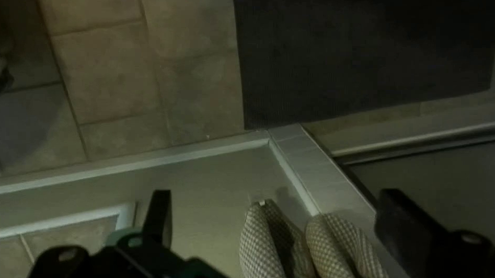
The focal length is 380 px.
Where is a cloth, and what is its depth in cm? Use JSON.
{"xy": [323, 256], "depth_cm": 61.8}
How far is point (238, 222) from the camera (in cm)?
94.8
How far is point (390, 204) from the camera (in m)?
0.150
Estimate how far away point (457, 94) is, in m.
1.385
